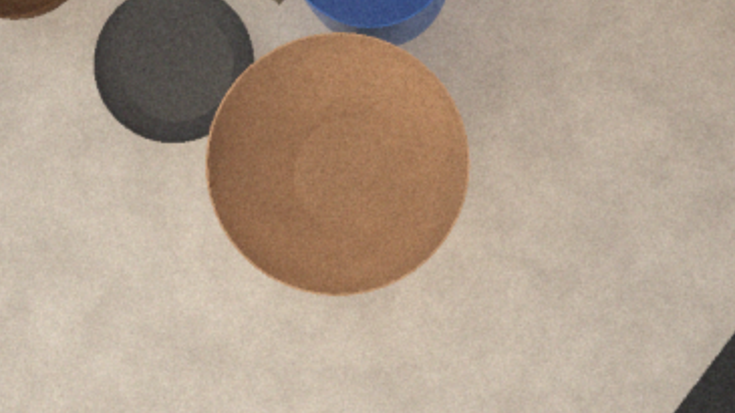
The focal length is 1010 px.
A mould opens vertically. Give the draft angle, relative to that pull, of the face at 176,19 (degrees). 88°
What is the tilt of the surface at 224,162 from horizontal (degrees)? 76°
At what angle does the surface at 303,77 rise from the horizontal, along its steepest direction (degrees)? 62°
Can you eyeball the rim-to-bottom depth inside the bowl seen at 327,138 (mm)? 124 millimeters
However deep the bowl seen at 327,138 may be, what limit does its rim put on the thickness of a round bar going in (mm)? 235 millimeters
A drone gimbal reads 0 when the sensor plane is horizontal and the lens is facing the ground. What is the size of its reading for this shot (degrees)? 5°
